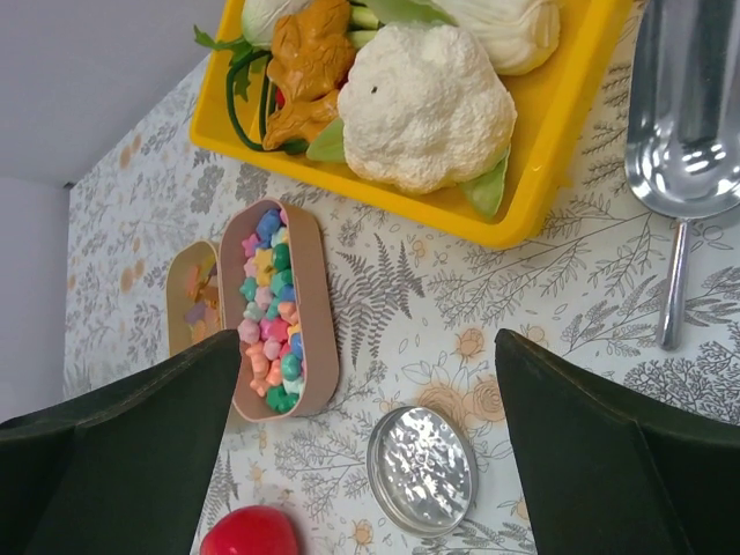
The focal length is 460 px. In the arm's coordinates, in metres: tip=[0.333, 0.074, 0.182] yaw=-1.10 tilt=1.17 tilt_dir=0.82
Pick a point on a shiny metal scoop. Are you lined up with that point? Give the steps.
Shiny metal scoop: at (682, 162)
Spot straight below the gripper: (541, 351)
Gap right in the image ≈ 0.083 m
Gap up in the image ≈ 0.091 m
Image right, in the arm's axes = (cos(yaw), sin(yaw)) = (cos(-1.10), sin(-1.10)) = (0.454, -0.891)
Image up, in the arm's axes = (-sin(yaw), cos(yaw)) = (0.891, 0.454)
Move = gap right · image right + gap up · image up = 0.083 · (0.454, -0.891) + 0.091 · (0.891, 0.454) = (0.119, -0.033) m
Goal = tip + move = (0.333, 0.074) + (0.119, -0.033) = (0.452, 0.041) m
Distance to move = √(0.119² + (-0.033)²) = 0.123 m
Lined up (within 0.02 m)? 0.123 ≥ 0.02, so no
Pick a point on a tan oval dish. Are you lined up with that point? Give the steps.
Tan oval dish: at (304, 236)
Spot straight below the gripper: (541, 351)
Gap right in the image ≈ -0.183 m
Gap up in the image ≈ 0.097 m
Image right, in the arm's axes = (cos(yaw), sin(yaw)) = (cos(-1.10), sin(-1.10)) = (0.454, -0.891)
Image up, in the arm's axes = (-sin(yaw), cos(yaw)) = (0.891, 0.454)
Move = gap right · image right + gap up · image up = -0.183 · (0.454, -0.891) + 0.097 · (0.891, 0.454) = (0.003, 0.207) m
Goal = tip + move = (0.333, 0.074) + (0.003, 0.207) = (0.336, 0.281) m
Distance to move = √(0.003² + 0.207²) = 0.207 m
Lined up (within 0.02 m)? 0.207 ≥ 0.02, so no
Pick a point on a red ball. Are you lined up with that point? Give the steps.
Red ball: at (252, 531)
Spot straight below the gripper: (541, 351)
Gap right in the image ≈ -0.219 m
Gap up in the image ≈ -0.140 m
Image right, in the arm's axes = (cos(yaw), sin(yaw)) = (cos(-1.10), sin(-1.10)) = (0.454, -0.891)
Image up, in the arm's axes = (-sin(yaw), cos(yaw)) = (0.891, 0.454)
Move = gap right · image right + gap up · image up = -0.219 · (0.454, -0.891) + (-0.140) · (0.891, 0.454) = (-0.224, 0.132) m
Goal = tip + move = (0.333, 0.074) + (-0.224, 0.132) = (0.109, 0.206) m
Distance to move = √((-0.224)² + 0.132²) = 0.260 m
Lined up (within 0.02 m)? 0.260 ≥ 0.02, so no
